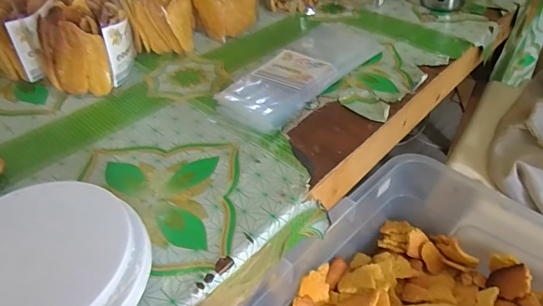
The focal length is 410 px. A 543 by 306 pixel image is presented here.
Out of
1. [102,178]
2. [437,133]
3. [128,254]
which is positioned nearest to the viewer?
[128,254]

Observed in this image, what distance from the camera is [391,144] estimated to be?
501 mm

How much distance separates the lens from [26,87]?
542 mm

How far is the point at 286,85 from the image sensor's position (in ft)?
1.548

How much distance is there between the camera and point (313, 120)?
0.457 metres

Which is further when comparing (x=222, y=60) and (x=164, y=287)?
(x=222, y=60)

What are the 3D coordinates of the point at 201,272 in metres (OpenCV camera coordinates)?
(-0.053, 0.092, 0.329)

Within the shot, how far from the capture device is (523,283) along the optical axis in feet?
1.668

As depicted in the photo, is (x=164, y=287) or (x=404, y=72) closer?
(x=164, y=287)

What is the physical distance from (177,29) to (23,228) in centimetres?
32.6

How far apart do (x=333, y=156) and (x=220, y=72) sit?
0.713 feet

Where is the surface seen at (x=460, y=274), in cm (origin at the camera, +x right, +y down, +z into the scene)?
(27.9, 18.0, 58.2)

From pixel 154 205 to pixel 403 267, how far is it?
0.371 metres

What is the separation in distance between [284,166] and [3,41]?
13.84 inches

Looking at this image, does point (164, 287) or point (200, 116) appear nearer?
point (164, 287)

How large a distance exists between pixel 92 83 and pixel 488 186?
0.538 meters

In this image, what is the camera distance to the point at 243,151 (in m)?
0.424

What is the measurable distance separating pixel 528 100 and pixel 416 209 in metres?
0.311

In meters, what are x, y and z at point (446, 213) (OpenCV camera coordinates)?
(0.278, 0.095, 0.625)

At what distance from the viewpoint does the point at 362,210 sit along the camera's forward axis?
54.1 centimetres

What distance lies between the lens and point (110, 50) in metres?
0.481

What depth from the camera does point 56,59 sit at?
1.612 ft

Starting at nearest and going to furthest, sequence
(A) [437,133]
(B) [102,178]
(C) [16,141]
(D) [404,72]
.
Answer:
(B) [102,178], (C) [16,141], (D) [404,72], (A) [437,133]
